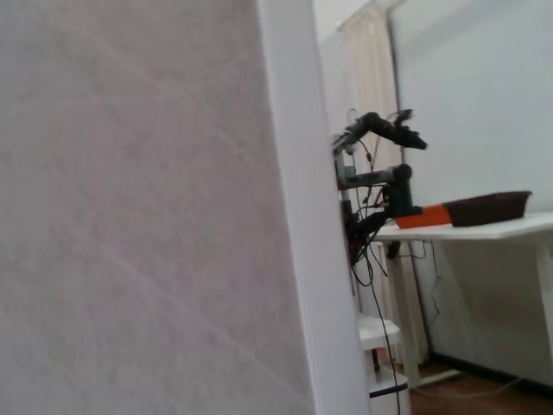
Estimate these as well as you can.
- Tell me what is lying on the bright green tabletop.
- The tabletop is white, not green; orange and dark brown objects are on it.
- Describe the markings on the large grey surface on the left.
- It has a mottled grey finish with faint, pale lines running across it.
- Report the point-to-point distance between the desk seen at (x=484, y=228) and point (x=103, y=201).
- 1.70m
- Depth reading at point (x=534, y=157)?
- 2.24m
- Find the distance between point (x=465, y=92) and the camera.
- 2.57m
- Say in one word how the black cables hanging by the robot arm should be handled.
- Gently
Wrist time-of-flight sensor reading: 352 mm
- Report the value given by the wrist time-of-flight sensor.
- The wrist time-of-flight sensor reads 352 mm.
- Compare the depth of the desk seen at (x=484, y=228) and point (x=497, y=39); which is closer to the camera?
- The desk seen at (x=484, y=228)
